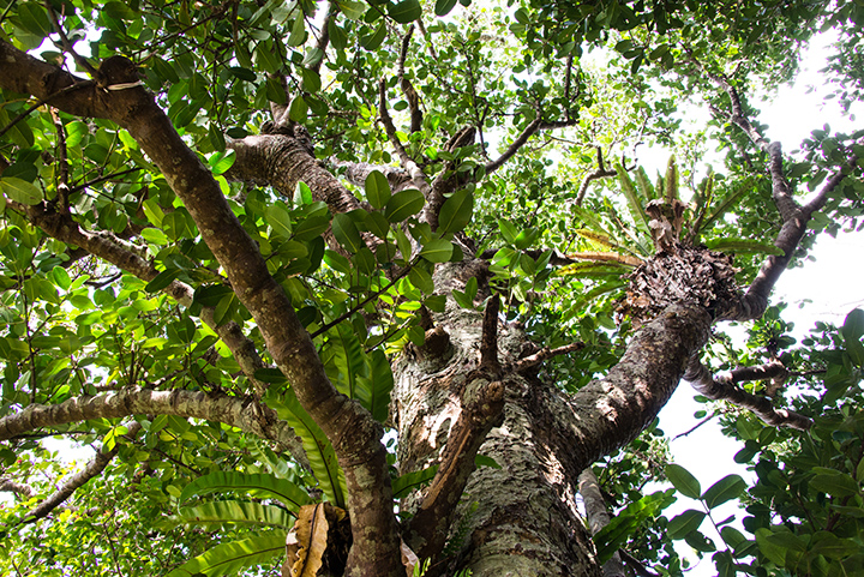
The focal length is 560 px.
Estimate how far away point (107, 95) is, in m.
1.593
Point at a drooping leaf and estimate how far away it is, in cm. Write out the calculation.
Pixel: (249, 487)
Opposite edges: (184, 487), (307, 493)
Size in pixels = √((307 - 184)² + (493 - 487)²) = 123 px
Real size ≈ 41.8 cm
Distance = focal length · real size / size in pixels = 560 · 41.8 / 123 = 190.3 cm
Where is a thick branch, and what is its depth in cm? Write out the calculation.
Pixel: (149, 272)
Opposite edges: (10, 203), (305, 460)
Size in pixels = √((305 - 10)² + (460 - 203)²) = 391 px
Real size ≈ 145.1 cm
Distance = focal length · real size / size in pixels = 560 · 145.1 / 391 = 207.8 cm
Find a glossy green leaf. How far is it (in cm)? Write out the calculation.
Pixel: (311, 444)
Opposite edges: (273, 389), (345, 504)
Size in pixels = √((345 - 273)² + (504 - 389)²) = 136 px
Real size ≈ 47.0 cm
Distance = focal length · real size / size in pixels = 560 · 47.0 / 136 = 193.5 cm
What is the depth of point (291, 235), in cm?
184.1
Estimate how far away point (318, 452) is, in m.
1.940
